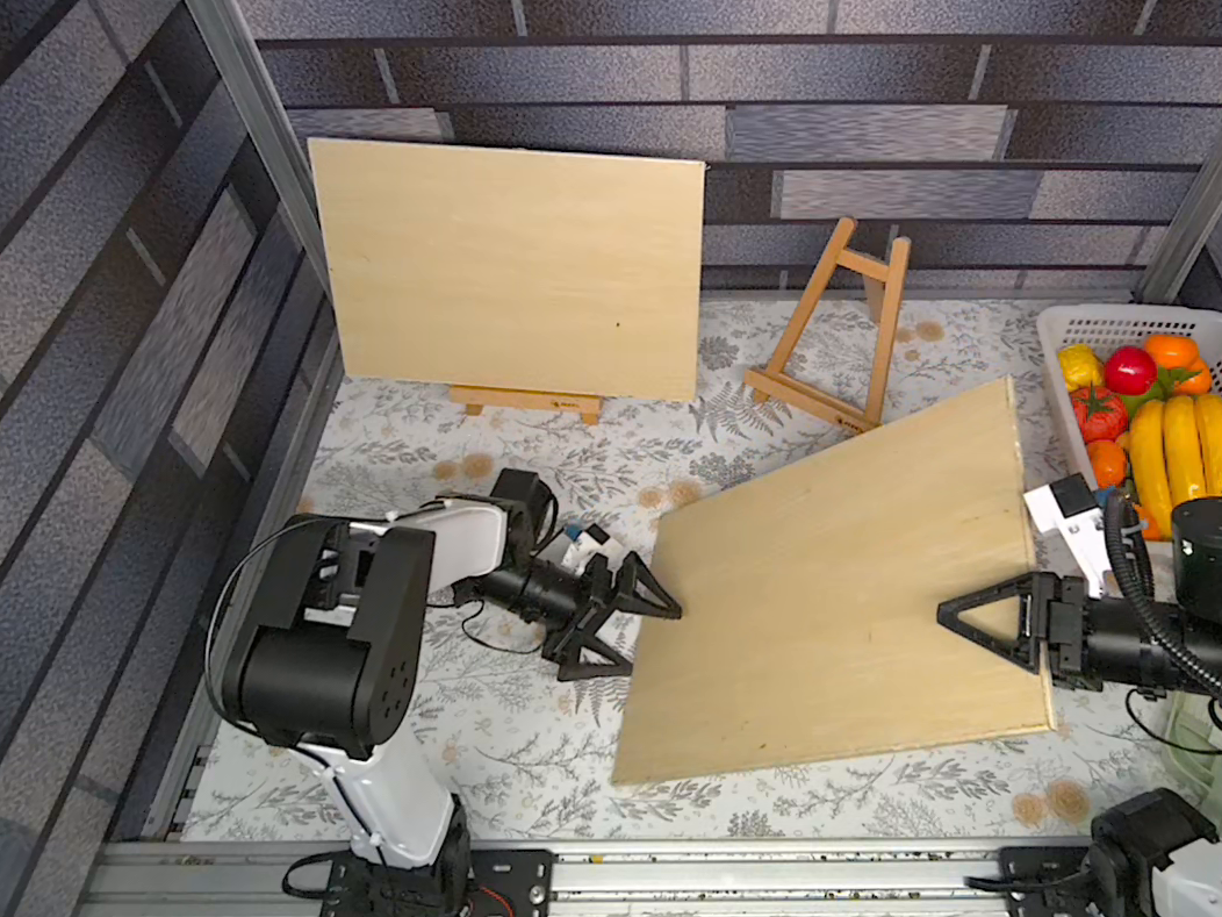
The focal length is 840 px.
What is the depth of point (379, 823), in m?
0.59
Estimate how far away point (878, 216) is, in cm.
118.1
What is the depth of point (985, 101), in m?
1.04
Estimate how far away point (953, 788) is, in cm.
81.5
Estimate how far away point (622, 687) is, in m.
0.88
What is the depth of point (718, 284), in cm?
126.9
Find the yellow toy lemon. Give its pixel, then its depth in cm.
(1080, 367), 105.0 cm
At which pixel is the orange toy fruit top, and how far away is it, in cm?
(1178, 353), 103.6 cm
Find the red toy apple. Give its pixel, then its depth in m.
(1130, 371), 1.019 m
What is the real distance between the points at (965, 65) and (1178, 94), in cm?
27.0
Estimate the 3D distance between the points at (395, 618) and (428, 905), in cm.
35.3
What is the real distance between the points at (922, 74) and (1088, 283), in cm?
46.1
